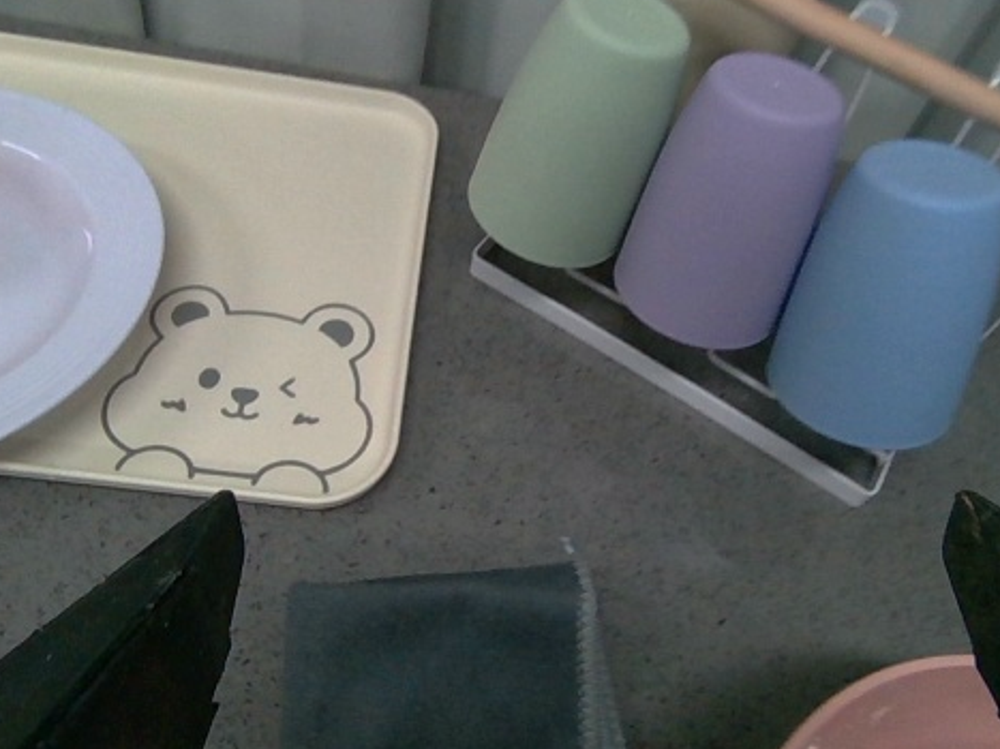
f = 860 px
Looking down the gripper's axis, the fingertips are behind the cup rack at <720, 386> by 0.273 metres.
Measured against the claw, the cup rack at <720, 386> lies right.
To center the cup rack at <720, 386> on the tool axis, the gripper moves 0.097 metres to the right and 0.168 metres down.
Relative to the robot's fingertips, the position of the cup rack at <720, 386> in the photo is higher.
